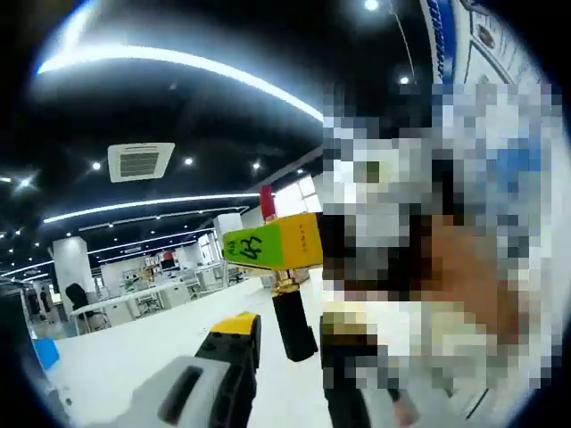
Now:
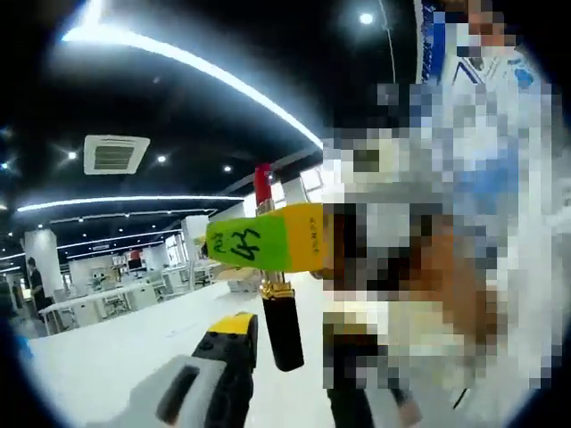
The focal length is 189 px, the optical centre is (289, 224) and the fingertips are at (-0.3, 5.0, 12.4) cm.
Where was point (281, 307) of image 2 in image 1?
[291, 304]
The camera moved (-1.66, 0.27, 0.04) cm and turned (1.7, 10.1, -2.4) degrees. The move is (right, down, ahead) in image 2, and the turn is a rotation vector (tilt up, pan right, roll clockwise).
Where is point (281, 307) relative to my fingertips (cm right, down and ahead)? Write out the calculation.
In image 1: (291, 304)
Lens distortion: small
With the camera's turn undone = (291, 304) rotated by (-1.7, -10.1, 2.4) degrees = (254, 311)
Parallax in x = 254 − 281 = -27 px
Pixels from centre = 254 − 289 = -35 px
Depth = (focal length × move right − pixels from centre × move ahead) / parallax = (189 × (-1.66) − (-35) × 0.04) / (-27) = (-313.74 − (-1.4)) / (-27) = -312.34 / (-27) = 11.6 cm
Right of the camera ≈ -0.5 cm
Down from the camera ≈ 5.5 cm
From the fingertips = (right, down, depth) − fingertips = (-0.5, 5.5, 11.6) − (-0.3, 5.0, 12.4) = (-0.2, 0.5, -0.8) cm
If I closed now, would that point be between the fingertips? yes
